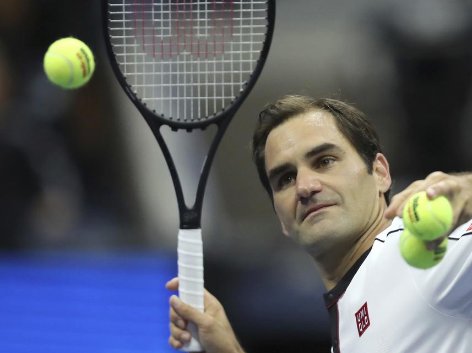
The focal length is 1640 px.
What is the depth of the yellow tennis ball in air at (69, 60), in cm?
609.8
